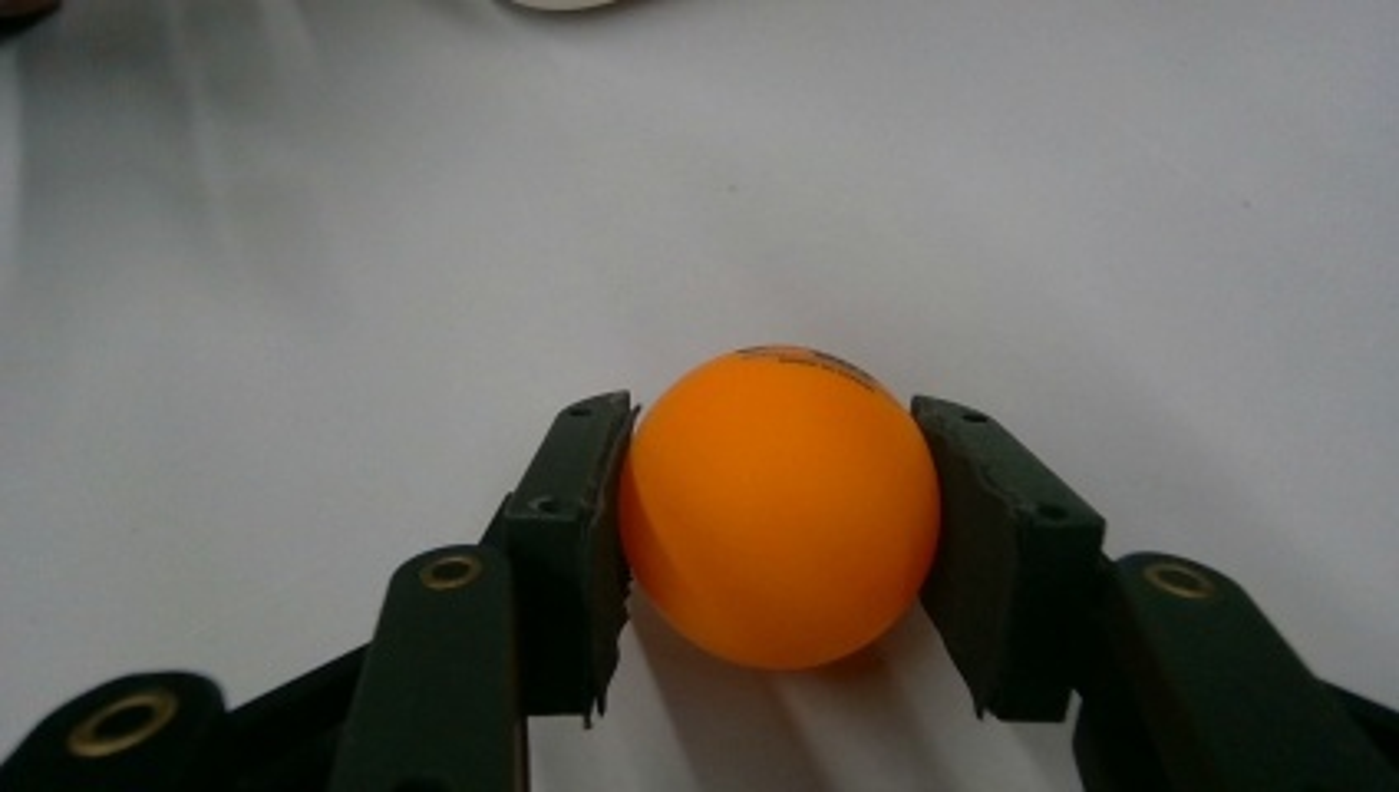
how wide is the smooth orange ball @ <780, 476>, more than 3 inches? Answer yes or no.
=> No
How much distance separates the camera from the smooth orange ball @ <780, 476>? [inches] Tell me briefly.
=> Roughly 2.5 inches from the viewpoint.
